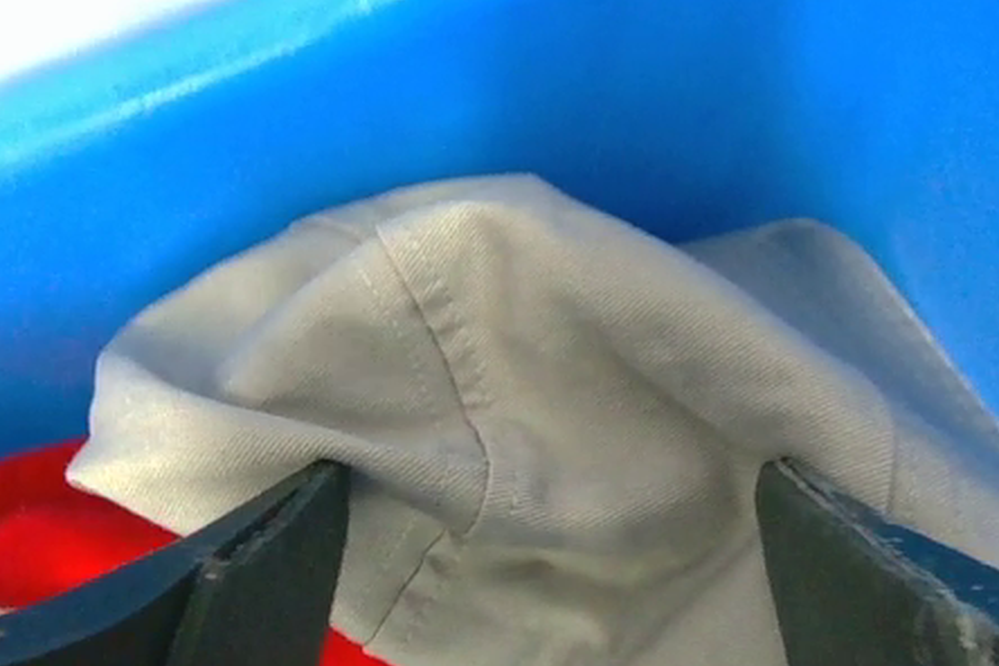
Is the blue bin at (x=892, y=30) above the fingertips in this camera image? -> Yes.
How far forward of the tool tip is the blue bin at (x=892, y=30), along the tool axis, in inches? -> About 2.3 inches.
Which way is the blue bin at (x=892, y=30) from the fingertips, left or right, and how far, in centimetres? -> Right by 5.7 centimetres.
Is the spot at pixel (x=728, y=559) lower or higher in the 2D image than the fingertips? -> Lower.
